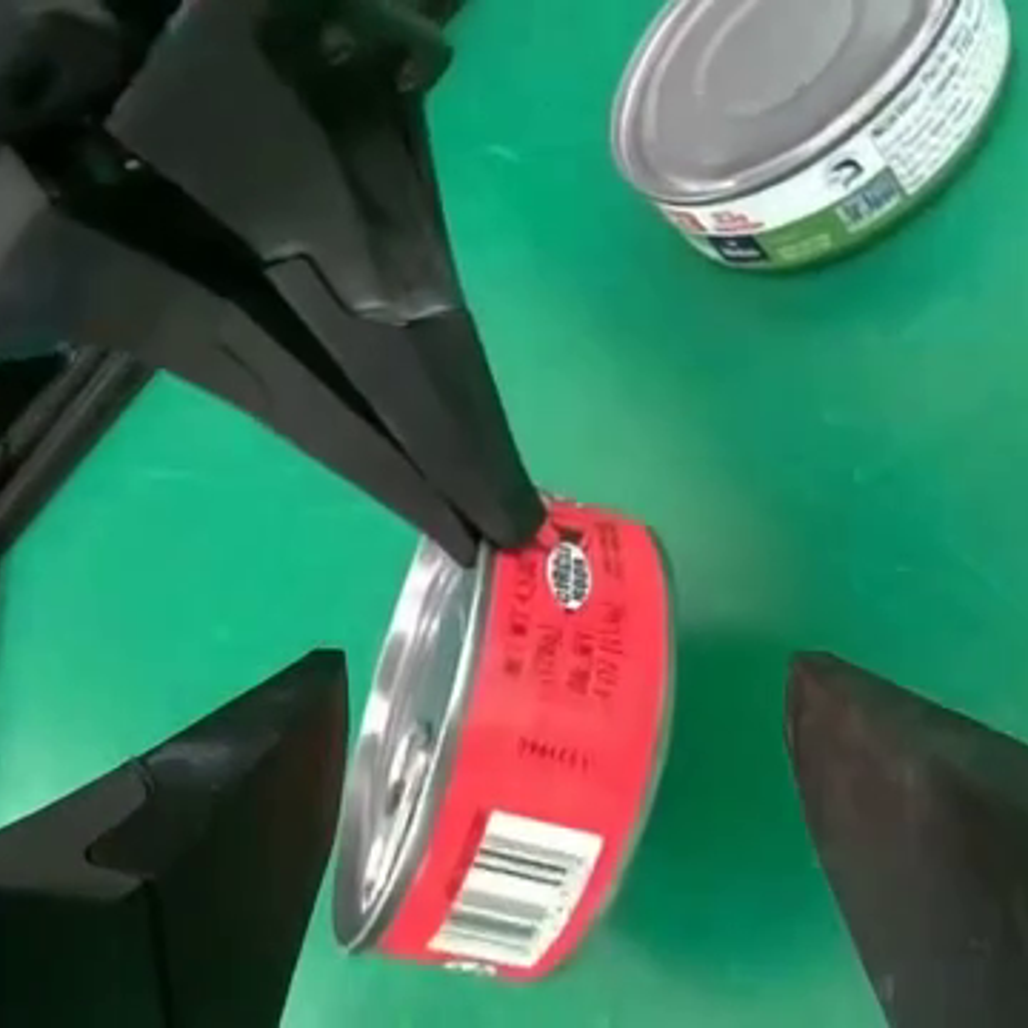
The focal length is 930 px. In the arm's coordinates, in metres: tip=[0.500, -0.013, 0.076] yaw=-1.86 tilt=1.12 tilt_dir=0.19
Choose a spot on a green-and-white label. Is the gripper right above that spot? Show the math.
Green-and-white label: pixel (869, 187)
Spot straight below the gripper: (870, 815)
Offset right in the image ~ 0.035 m
Offset up in the image ~ 0.119 m
Image right, in the arm's axes = (cos(yaw), sin(yaw)) = (cos(-1.86), sin(-1.86)) = (-0.285, -0.958)
Image up, in the arm's axes = (-sin(yaw), cos(yaw)) = (0.958, -0.285)
Move = offset right * image right + offset up * image up = 0.035 * (-0.285, -0.958) + 0.119 * (0.958, -0.285) = (0.104, -0.067) m
Goal = tip + move = (0.500, -0.013) + (0.104, -0.067) = (0.604, -0.080) m
Distance to move = sqrt(0.104**2 + (-0.067)**2) = 0.124 m
Lined up (within 0.02 m)? 0.124 >= 0.02, so no
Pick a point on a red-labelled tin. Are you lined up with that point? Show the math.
Red-labelled tin: pixel (543, 749)
Spot straight below the gripper: (870, 815)
Offset right in the image ~ -0.015 m
Offset up in the image ~ -0.001 m
Image right, in the arm's axes = (cos(yaw), sin(yaw)) = (cos(-1.86), sin(-1.86)) = (-0.285, -0.958)
Image up, in the arm's axes = (-sin(yaw), cos(yaw)) = (0.958, -0.285)
Move = offset right * image right + offset up * image up = -0.015 * (-0.285, -0.958) + (-0.001) * (0.958, -0.285) = (0.003, 0.015) m
Goal = tip + move = (0.500, -0.013) + (0.003, 0.015) = (0.503, 0.002) m
Distance to move = sqrt(0.003**2 + 0.015**2) = 0.015 m
Lined up (within 0.02 m)? 0.015 < 0.02, so yes
